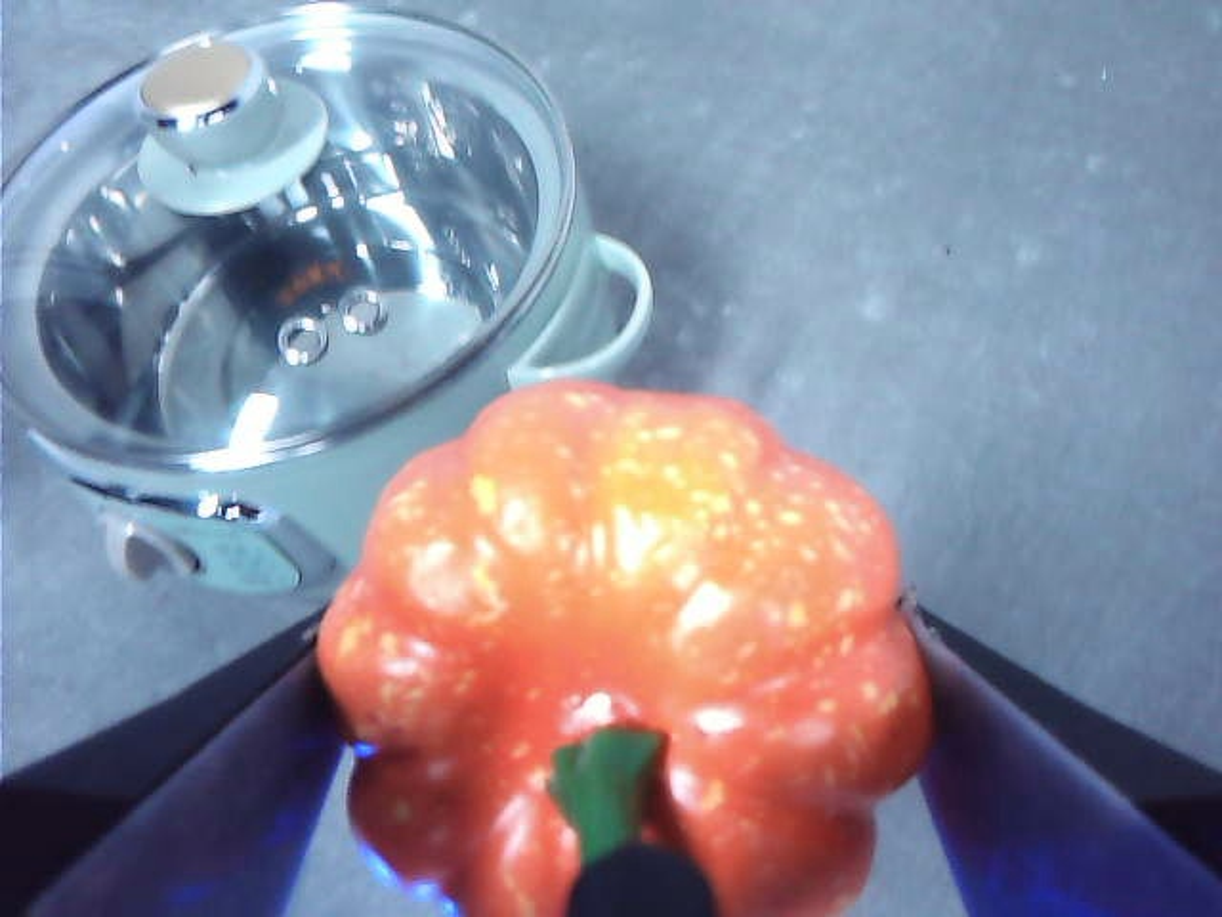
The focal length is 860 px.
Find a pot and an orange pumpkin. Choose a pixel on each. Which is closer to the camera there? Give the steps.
Pot: at (231, 497), depth ≈ 29.6 cm
Orange pumpkin: at (631, 652), depth ≈ 8.9 cm
Depths: 8.9 < 29.6
Closer: orange pumpkin
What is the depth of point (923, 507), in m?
0.399
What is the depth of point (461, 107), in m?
0.394
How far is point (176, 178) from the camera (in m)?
0.310
